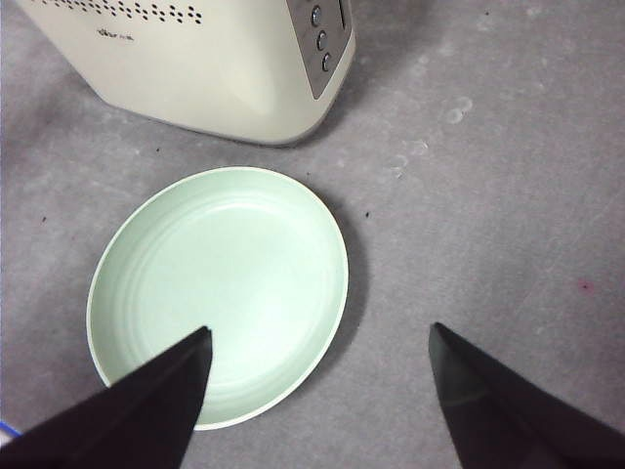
wrist cam: the toaster at (252, 70) above or below the jaws' center line, how far
Report lengths in cm. Round it.
up: 7

Left of the end effector or right of it, where's the toaster at (252, 70)?
left

What is the distance that the fingertips are from the mint-green plate at (235, 249)? Report lengths in cm. Round it. Number only.
24

